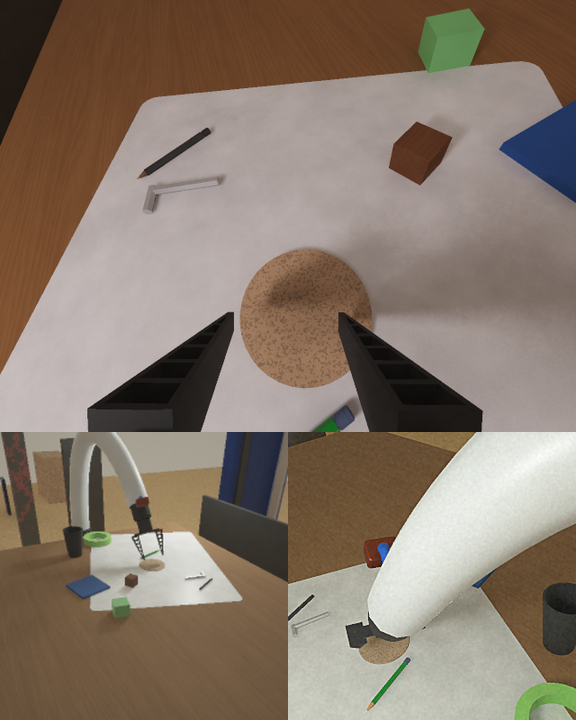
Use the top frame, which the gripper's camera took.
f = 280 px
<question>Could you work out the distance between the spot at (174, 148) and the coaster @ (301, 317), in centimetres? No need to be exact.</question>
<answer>22</answer>
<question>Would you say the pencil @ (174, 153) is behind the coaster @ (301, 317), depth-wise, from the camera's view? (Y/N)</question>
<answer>Y</answer>
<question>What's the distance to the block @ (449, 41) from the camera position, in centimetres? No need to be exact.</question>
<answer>26</answer>
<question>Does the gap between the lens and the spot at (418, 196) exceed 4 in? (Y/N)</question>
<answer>Y</answer>
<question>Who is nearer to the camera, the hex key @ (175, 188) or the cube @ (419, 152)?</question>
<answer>cube</answer>
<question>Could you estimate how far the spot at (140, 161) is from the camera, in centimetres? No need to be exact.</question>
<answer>30</answer>
